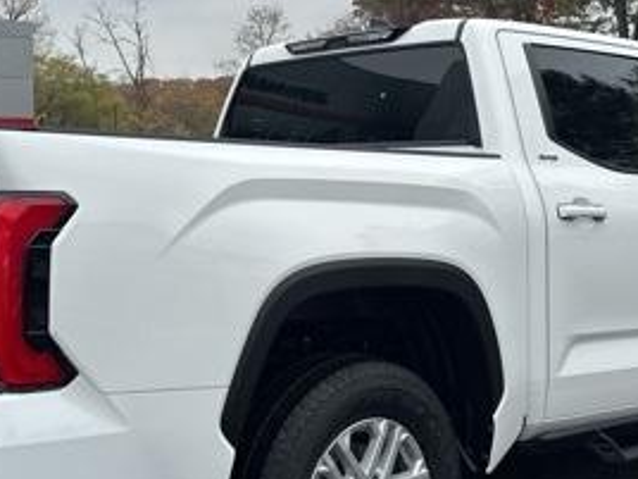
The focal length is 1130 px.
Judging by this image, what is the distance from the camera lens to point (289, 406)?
3225 mm

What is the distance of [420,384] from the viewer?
11.5 feet

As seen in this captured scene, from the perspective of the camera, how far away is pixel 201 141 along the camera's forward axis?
3.08 metres

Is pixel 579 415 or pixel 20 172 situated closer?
pixel 20 172

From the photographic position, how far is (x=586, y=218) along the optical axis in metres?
3.96

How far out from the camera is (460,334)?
146 inches

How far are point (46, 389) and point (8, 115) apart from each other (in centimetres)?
3354

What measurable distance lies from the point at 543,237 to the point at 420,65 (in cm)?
85

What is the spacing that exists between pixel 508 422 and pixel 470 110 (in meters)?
1.08

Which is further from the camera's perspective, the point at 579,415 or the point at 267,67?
the point at 267,67

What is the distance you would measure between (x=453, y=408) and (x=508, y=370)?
0.88 ft

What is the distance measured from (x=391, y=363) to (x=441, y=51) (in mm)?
1248

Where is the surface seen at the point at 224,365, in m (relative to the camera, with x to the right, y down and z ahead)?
(-0.25, 0.33, 2.99)

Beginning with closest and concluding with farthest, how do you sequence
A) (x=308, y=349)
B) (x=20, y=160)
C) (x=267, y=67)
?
1. (x=20, y=160)
2. (x=308, y=349)
3. (x=267, y=67)

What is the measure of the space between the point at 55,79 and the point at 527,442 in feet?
200

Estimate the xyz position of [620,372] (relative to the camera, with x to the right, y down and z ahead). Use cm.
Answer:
(107, 47, 410)

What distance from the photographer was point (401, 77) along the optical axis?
4299 millimetres

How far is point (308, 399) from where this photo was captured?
3.23 meters

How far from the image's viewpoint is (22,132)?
8.93 ft

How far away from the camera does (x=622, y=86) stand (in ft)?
14.8

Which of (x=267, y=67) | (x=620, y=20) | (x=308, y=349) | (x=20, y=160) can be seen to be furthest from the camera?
(x=620, y=20)

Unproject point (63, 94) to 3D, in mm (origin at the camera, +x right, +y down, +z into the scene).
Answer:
(-14087, -7998, 61635)
